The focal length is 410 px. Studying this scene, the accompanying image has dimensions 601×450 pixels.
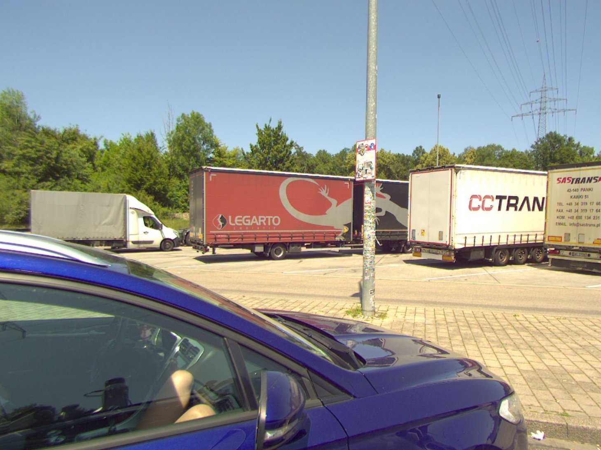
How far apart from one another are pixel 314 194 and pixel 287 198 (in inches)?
59.7

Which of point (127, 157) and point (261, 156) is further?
point (261, 156)

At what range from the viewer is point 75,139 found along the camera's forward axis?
152 feet

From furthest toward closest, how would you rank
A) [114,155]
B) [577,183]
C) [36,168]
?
1. [114,155]
2. [36,168]
3. [577,183]

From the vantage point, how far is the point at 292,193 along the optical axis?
64.0 feet

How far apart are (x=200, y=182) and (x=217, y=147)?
86.0ft

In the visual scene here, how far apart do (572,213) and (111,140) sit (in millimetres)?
44387

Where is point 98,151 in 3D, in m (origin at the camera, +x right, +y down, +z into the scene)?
(-21.74, -7.53, 44.83)

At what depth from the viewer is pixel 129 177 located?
1499 inches

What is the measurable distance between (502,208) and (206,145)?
31.8m

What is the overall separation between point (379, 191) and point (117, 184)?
2698 cm

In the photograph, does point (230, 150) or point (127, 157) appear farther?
point (230, 150)

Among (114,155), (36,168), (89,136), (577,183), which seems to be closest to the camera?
(577,183)

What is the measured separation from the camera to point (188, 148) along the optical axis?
4109 centimetres

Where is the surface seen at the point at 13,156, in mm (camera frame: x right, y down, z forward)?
(-25334, -5853, 37088)

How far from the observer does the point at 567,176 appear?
1525cm

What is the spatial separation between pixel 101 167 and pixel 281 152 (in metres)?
19.4

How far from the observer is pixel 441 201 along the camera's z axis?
629 inches

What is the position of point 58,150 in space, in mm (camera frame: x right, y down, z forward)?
(-22107, -6562, 38263)

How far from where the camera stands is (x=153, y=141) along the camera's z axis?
4659cm

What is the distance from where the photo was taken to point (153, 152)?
40.7 metres

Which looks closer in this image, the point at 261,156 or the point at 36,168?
the point at 36,168

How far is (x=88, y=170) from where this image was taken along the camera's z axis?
39571 millimetres
